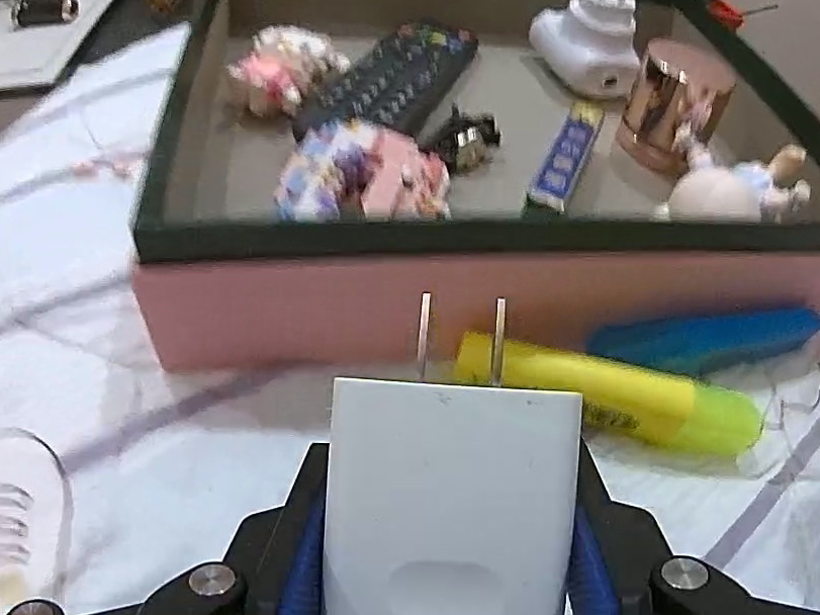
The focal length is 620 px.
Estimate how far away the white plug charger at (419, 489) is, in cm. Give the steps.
Actual size ≈ 3.8 cm
Endpoints: (327, 484), (576, 499)
Size in pixels = sqrt((576 - 327)^2 + (499 - 484)^2) = 249 px
Depth = focal length * actual size / size in pixels = 620 * 3.8 / 249 = 9.5 cm
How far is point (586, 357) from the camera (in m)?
0.204
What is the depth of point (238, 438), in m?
0.172
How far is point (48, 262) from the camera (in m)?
0.199
